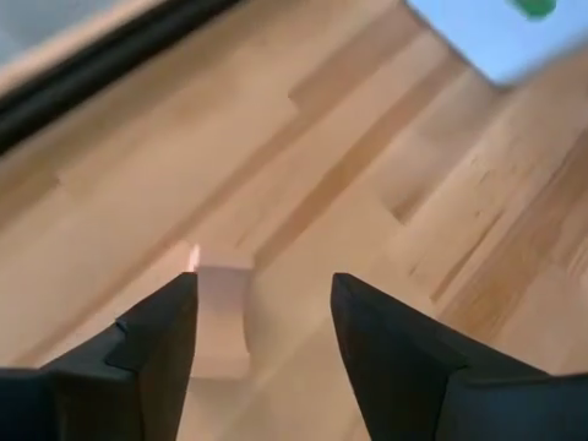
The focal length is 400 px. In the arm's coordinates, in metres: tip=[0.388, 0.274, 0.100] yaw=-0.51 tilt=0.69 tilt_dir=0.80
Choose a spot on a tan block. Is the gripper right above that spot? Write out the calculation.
Tan block: pixel (222, 308)
Spot straight below the gripper: (214, 320)
Gap right in the image: about 0.004 m
Gap up in the image: about 0.007 m
Image right, in the arm's axes = (cos(yaw), sin(yaw)) = (cos(-0.51), sin(-0.51)) = (0.873, -0.488)
Image up, in the arm's axes = (-sin(yaw), cos(yaw)) = (0.488, 0.873)
Move = gap right * image right + gap up * image up = 0.004 * (0.873, -0.488) + 0.007 * (0.488, 0.873) = (0.007, 0.004) m
Target = tip + move = (0.388, 0.274) + (0.007, 0.004) = (0.395, 0.278) m
Distance to move = sqrt(0.007^2 + 0.004^2) = 0.008 m
Lined up (within 0.02 m)? 0.008 < 0.02, so yes
